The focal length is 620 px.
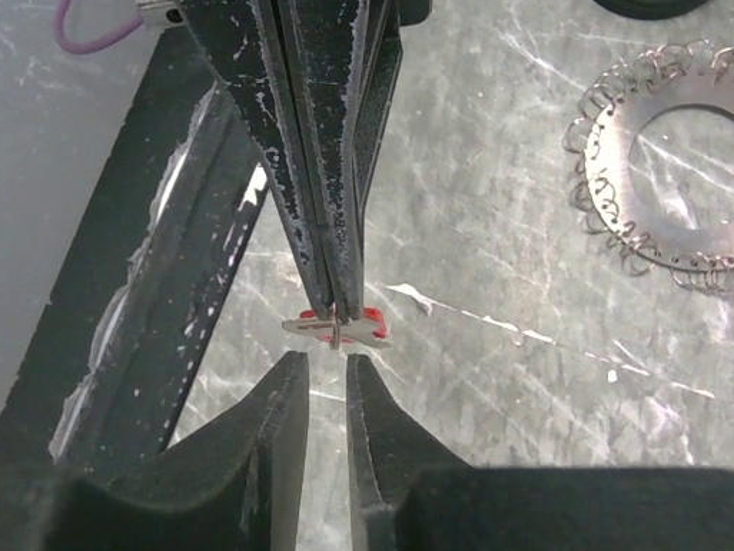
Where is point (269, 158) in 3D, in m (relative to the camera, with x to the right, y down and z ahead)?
(-0.020, -0.024, 0.128)

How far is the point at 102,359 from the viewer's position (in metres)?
0.417

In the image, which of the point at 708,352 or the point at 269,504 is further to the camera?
the point at 708,352

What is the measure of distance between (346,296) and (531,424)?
0.935 feet

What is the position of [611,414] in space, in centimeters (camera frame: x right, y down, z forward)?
(15.3, 8.7, 39.0)

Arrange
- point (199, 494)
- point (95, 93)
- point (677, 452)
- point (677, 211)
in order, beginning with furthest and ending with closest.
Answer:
point (95, 93) → point (677, 211) → point (677, 452) → point (199, 494)

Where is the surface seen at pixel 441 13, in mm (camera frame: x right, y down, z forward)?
(53, -189, 454)

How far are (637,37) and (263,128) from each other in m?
0.400

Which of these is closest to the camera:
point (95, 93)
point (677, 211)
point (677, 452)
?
point (677, 452)

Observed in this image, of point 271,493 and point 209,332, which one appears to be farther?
point 209,332

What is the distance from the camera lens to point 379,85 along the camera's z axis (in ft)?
0.549

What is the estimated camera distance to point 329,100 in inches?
4.87

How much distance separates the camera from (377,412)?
10.3 centimetres

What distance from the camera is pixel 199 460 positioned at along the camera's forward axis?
0.081 m

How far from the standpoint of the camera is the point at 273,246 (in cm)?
42.8

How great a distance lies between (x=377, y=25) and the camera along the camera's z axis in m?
0.146

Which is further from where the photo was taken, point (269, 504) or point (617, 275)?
point (617, 275)

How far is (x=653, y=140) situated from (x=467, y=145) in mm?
123

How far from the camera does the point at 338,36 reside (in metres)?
0.118

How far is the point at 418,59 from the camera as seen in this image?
449 mm

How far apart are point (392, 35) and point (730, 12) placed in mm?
379

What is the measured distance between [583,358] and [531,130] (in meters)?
0.157

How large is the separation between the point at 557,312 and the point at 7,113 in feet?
1.393
